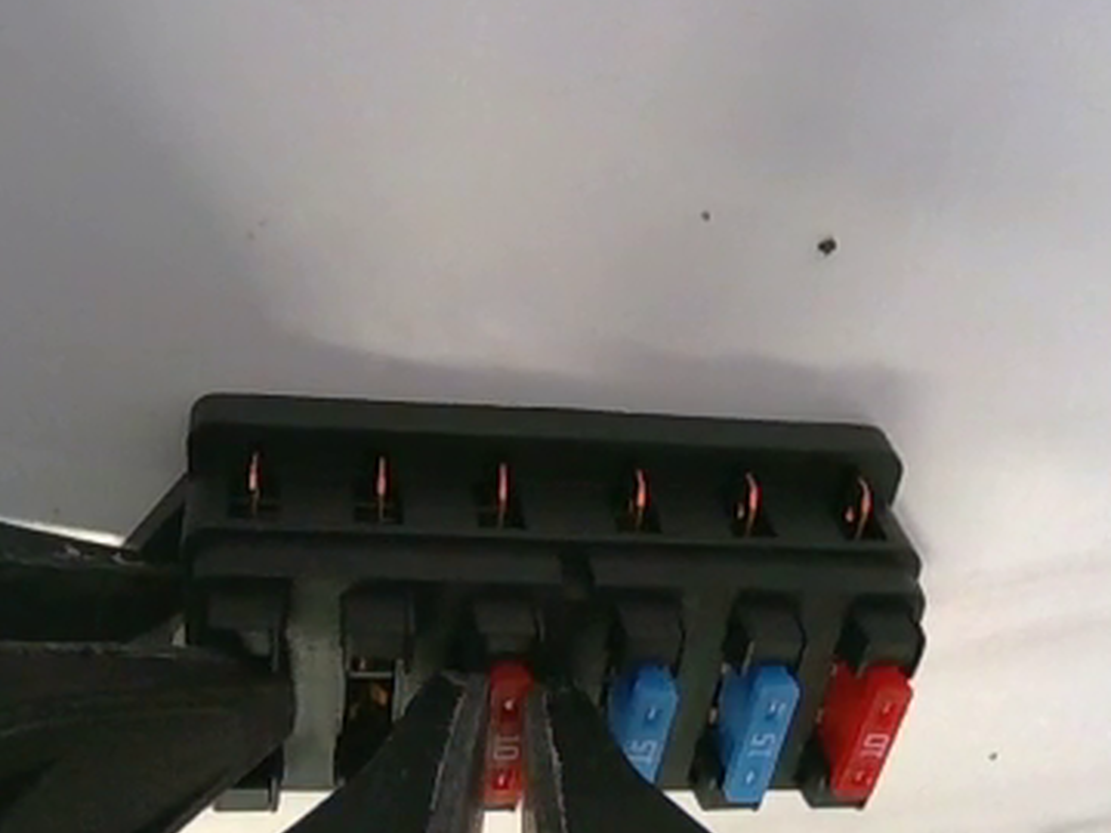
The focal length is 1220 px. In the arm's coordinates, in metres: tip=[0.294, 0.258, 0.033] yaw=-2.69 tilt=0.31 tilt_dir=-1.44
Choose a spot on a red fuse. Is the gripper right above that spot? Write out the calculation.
Red fuse: at (510, 698)
Spot straight below the gripper: (478, 697)
Gap right in the image: about 0.004 m
Gap up in the image: about 0.003 m
Image right, in the arm's axes = (cos(yaw), sin(yaw)) = (cos(-2.69), sin(-2.69)) = (-0.900, -0.436)
Image up, in the arm's axes = (-sin(yaw), cos(yaw)) = (0.436, -0.900)
Move = gap right * image right + gap up * image up = 0.004 * (-0.900, -0.436) + 0.003 * (0.436, -0.900) = (-0.002, -0.004) m
Goal = tip + move = (0.294, 0.258) + (-0.002, -0.004) = (0.292, 0.254) m
Length of the move = sqrt((-0.002)^2 + (-0.004)^2) = 0.004 m
Lined up (within 0.02 m)? 0.004 < 0.02, so yes
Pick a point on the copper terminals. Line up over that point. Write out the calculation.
Copper terminals: at (504, 492)
Spot straight below the gripper: (478, 697)
Gap right in the image: about 0.005 m
Gap up in the image: about 0.019 m
Image right, in the arm's axes = (cos(yaw), sin(yaw)) = (cos(-2.69), sin(-2.69)) = (-0.900, -0.436)
Image up, in the arm's axes = (-sin(yaw), cos(yaw)) = (0.436, -0.900)
Move = gap right * image right + gap up * image up = 0.005 * (-0.900, -0.436) + 0.019 * (0.436, -0.900) = (0.004, -0.019) m
Goal = tip + move = (0.294, 0.258) + (0.004, -0.019) = (0.298, 0.239) m
Length of the move = sqrt(0.004^2 + (-0.019)^2) = 0.019 m
Lined up before the move (within 0.02 m)? 0.019 < 0.02, so yes
